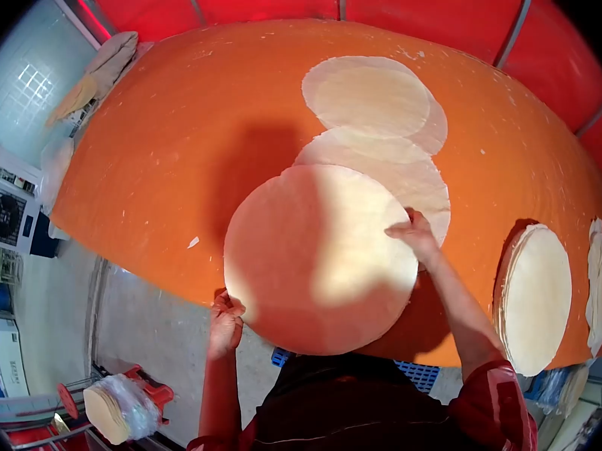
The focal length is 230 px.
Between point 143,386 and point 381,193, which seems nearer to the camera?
point 381,193

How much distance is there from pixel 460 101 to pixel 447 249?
53.9 cm

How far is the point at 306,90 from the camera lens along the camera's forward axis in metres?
0.574

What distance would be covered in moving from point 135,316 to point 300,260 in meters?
1.757

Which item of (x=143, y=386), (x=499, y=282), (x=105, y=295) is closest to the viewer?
(x=499, y=282)

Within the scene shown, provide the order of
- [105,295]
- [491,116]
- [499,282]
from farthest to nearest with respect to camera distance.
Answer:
[105,295] → [491,116] → [499,282]

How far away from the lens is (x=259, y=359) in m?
1.192

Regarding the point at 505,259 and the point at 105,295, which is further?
the point at 105,295

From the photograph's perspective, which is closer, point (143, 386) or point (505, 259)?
point (505, 259)

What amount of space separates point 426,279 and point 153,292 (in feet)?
5.594

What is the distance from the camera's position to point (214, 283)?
0.462m

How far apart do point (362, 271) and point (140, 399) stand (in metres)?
1.735

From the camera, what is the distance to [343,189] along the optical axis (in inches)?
18.48

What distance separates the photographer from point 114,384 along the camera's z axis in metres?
0.906

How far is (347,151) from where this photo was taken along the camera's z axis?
51.3cm

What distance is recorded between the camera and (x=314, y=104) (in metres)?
0.561

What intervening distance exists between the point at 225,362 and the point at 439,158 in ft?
2.107

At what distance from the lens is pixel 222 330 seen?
33.6 cm

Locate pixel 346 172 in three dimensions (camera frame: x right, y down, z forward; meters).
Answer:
(0.096, -0.113, 0.478)

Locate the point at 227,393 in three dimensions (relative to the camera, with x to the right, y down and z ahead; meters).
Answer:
(-0.121, 0.275, 0.291)

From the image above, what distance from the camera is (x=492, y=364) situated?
176 millimetres

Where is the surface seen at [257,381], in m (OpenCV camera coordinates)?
(-0.273, 0.977, 1.191)

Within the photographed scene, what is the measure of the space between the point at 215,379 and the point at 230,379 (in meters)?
0.028
